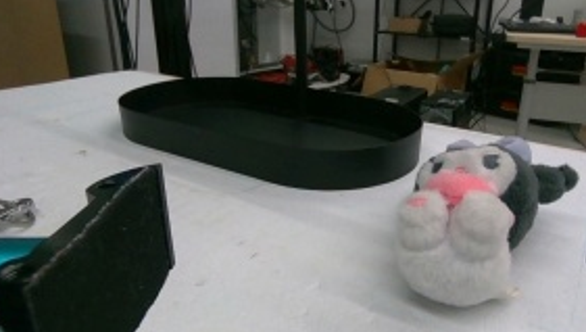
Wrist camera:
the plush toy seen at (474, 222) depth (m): 0.17
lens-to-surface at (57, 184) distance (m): 0.33
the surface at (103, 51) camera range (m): 2.31
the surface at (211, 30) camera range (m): 2.68
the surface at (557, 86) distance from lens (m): 1.70
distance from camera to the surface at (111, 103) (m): 0.54
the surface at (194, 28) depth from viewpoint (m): 2.58
